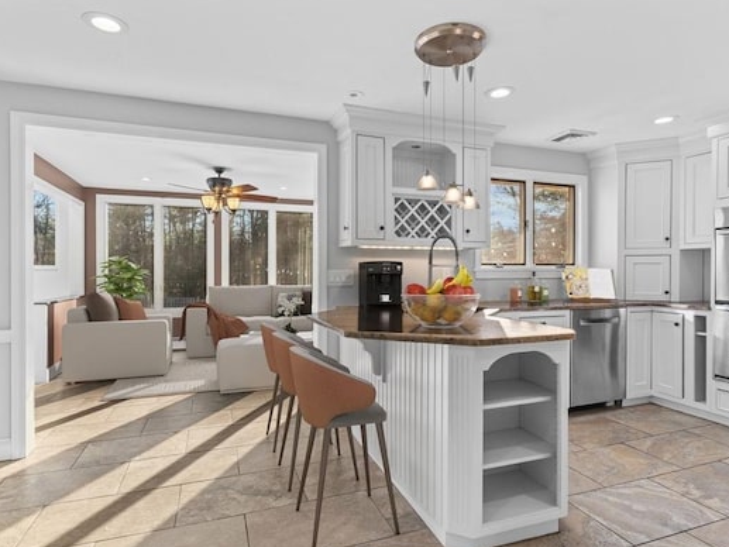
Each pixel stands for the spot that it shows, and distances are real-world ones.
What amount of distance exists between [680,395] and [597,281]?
4.14 ft

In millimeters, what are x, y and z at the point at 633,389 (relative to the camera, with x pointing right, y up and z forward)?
(2397, -1034, 4014)

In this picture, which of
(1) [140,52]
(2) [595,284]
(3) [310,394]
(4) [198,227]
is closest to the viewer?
(3) [310,394]

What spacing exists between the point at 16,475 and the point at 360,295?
2.49 m

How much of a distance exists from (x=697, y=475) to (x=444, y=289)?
197 centimetres

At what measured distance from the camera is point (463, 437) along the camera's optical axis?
6.36 feet

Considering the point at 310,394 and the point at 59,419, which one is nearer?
the point at 310,394

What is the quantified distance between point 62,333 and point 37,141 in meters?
1.89

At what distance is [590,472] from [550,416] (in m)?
0.89

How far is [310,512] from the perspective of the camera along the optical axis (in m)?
2.28

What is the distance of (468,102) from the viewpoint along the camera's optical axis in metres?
3.44

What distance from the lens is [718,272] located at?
3.49 meters

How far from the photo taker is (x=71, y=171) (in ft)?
19.7

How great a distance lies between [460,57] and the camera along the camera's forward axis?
2484 millimetres

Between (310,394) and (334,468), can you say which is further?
(334,468)

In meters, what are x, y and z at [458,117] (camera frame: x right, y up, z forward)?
(0.78, 1.28, 3.78)

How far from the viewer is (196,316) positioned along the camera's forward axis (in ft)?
19.8

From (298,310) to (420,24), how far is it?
504 centimetres

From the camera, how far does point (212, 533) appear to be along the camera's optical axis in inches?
83.3

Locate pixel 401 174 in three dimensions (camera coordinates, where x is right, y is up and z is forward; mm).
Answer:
(333, 892, 4145)

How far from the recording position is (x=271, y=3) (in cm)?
220

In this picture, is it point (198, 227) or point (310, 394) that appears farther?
point (198, 227)

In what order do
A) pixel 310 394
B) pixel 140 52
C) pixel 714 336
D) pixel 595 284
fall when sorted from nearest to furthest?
pixel 310 394 → pixel 140 52 → pixel 714 336 → pixel 595 284
